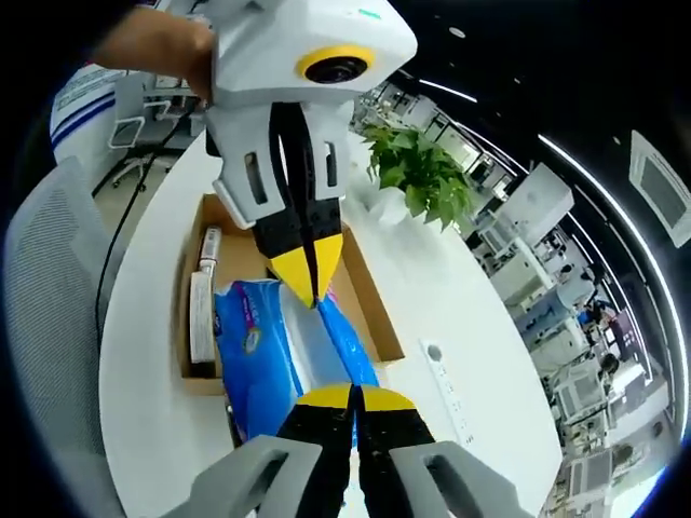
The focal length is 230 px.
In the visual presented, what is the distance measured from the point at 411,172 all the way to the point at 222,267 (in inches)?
19.71

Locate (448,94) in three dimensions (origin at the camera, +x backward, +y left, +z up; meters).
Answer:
(-4.207, -2.439, 4.853)

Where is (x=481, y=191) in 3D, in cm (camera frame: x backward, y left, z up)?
(-506.6, -328.4, 226.8)

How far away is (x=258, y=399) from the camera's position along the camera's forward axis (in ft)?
0.330

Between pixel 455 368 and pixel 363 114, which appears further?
pixel 363 114

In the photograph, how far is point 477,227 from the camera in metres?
3.309

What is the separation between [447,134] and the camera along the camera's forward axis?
16.689 ft

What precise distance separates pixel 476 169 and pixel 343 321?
21.727 feet

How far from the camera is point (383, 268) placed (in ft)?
1.797

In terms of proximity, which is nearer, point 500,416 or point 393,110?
point 500,416

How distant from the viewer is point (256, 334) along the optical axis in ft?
0.400

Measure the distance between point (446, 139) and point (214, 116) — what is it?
6.864m

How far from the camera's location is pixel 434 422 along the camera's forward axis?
1.098ft

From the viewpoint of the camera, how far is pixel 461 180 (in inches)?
21.42

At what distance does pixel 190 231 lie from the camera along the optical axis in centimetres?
33.5

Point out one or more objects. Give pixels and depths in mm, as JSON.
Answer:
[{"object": "box", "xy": [373, 308], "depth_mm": 396}, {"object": "potted plant", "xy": [421, 173], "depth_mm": 548}, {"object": "blue pack", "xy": [254, 345], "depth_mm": 119}, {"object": "socket strip", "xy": [443, 372], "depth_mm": 423}]

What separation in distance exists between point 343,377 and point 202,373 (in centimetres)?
17.4

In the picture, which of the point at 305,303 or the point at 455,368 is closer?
the point at 305,303
